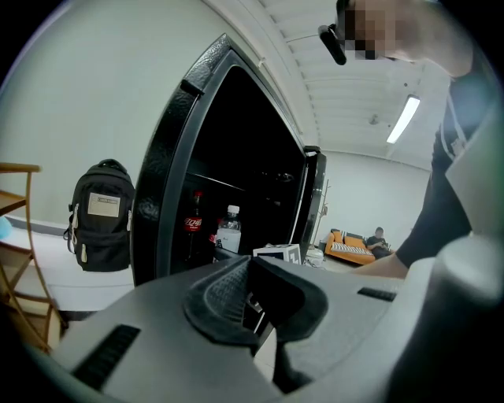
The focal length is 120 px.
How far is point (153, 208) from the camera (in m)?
0.087
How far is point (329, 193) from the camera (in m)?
2.911
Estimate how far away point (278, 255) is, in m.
0.203
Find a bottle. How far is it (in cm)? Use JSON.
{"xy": [228, 237], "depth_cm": 28.9}
